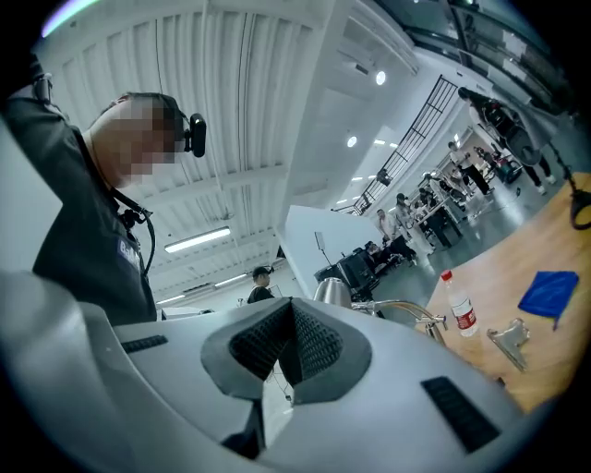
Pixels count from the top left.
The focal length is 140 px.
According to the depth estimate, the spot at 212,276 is 378 cm from the camera.
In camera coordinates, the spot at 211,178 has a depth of 150 cm.
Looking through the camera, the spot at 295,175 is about 190 cm away.
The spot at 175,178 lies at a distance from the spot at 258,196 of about 122 cm.
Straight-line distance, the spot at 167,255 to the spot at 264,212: 215 cm.
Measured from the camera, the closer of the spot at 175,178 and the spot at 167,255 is the spot at 175,178.
